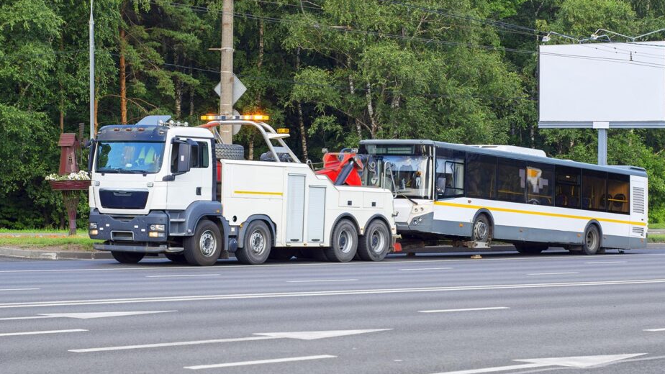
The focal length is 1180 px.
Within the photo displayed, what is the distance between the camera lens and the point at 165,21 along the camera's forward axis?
56.9 m

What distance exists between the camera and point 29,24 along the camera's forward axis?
4642 centimetres

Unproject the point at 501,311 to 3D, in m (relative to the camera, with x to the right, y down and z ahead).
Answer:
(2.08, 1.53, 14.51)

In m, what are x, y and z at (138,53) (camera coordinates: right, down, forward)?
(-8.74, -6.02, 53.36)

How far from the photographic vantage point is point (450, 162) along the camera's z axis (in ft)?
98.7

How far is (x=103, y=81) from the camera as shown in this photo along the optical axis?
5064 cm

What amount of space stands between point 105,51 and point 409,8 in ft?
47.7

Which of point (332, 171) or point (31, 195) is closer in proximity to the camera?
point (332, 171)

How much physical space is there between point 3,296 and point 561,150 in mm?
56776

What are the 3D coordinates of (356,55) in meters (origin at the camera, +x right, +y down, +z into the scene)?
(1.13, -6.16, 55.18)

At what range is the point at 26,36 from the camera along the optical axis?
47134 mm

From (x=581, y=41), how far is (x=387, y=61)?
27.7ft

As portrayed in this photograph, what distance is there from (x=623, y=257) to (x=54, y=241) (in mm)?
15524

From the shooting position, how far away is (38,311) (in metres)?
13.4

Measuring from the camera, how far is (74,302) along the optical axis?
47.7 ft

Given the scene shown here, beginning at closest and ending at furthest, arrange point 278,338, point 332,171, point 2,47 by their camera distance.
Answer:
point 278,338 < point 332,171 < point 2,47

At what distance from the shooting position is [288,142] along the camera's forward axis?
64.5m

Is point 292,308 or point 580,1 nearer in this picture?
point 292,308

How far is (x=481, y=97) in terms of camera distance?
5913cm

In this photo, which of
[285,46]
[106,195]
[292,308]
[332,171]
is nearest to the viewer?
[292,308]

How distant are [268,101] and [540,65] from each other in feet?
51.1

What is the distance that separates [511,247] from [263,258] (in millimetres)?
14800

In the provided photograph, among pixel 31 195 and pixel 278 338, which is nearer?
pixel 278 338
